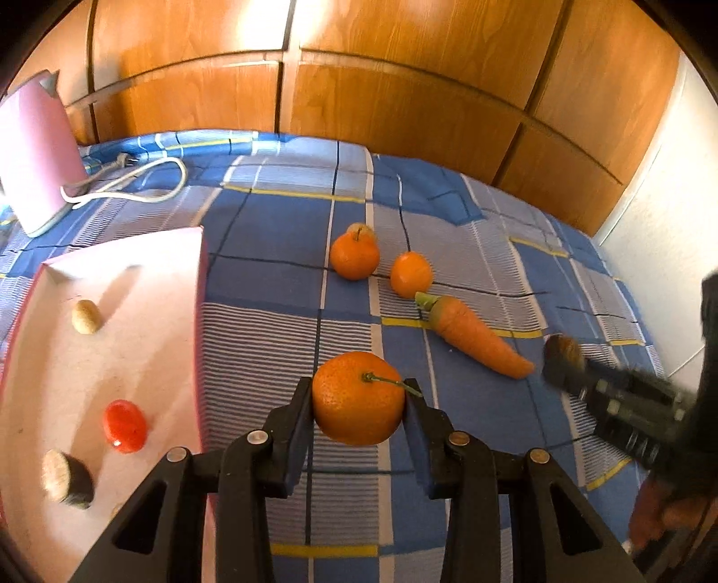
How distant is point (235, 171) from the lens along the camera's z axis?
0.285m

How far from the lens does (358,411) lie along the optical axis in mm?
96

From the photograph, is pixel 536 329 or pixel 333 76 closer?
pixel 536 329

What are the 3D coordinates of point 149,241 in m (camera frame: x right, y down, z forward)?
(-0.165, -0.057, 0.169)

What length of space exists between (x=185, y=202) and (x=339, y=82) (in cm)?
27.1

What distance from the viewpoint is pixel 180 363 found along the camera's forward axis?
146 millimetres

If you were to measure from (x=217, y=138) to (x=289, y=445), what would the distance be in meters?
0.446

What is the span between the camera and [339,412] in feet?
0.318

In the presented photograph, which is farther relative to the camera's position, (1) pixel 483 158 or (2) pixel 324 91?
(1) pixel 483 158

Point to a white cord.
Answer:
(134,179)

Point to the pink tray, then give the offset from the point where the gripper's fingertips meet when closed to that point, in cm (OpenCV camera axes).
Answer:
[199,287], offset (-10.4, -5.2, 3.2)

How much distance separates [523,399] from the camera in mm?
183

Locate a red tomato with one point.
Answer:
[124,425]

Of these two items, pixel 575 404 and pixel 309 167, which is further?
pixel 309 167

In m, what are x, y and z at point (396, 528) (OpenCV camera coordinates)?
(0.022, 0.118, 0.116)

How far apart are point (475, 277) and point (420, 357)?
123 mm

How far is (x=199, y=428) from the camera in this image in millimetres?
105

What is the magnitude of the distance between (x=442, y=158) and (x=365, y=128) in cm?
13.9

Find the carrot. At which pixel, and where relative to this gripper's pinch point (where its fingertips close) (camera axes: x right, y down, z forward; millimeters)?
(475,337), offset (87, -17, 57)

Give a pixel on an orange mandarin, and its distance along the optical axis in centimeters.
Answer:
[354,414], 9.6 centimeters

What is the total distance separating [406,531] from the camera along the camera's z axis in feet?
0.378

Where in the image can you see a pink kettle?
[32, 152]

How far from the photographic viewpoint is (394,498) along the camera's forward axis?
12.8 centimetres
